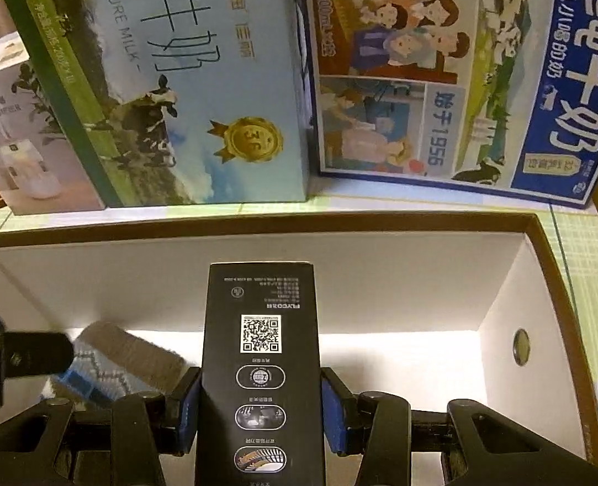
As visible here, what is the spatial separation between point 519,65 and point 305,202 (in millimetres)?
220

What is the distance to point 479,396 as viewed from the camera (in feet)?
0.79

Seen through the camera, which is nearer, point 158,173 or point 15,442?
point 15,442

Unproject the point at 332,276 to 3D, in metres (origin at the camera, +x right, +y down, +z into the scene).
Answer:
(0.018, 0.018, 0.225)

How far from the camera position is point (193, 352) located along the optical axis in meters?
0.27

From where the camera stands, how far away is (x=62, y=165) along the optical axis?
33.9cm

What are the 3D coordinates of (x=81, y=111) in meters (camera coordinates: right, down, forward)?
(-0.174, -0.112, 0.294)

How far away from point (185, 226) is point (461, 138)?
245mm

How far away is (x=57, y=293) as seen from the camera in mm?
253

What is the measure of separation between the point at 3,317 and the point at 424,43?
36.4 centimetres

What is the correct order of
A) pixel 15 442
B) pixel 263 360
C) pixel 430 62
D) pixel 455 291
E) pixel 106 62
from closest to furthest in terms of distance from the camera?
pixel 15 442 < pixel 263 360 < pixel 455 291 < pixel 106 62 < pixel 430 62

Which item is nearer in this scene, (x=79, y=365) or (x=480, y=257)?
(x=480, y=257)

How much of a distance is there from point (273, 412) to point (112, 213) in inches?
13.00

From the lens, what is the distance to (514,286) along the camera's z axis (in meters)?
0.21

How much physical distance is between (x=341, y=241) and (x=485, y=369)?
0.465 ft

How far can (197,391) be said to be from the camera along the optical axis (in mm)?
115

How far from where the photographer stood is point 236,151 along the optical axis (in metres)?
0.33

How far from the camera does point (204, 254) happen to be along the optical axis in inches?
8.43

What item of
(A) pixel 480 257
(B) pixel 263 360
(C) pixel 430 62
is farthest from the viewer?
(C) pixel 430 62

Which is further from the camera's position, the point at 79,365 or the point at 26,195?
the point at 26,195

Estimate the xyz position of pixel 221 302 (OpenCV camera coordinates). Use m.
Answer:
(-0.027, 0.020, 0.139)

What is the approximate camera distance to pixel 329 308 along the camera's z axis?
9.86 inches

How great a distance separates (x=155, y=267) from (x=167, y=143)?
13.9 centimetres
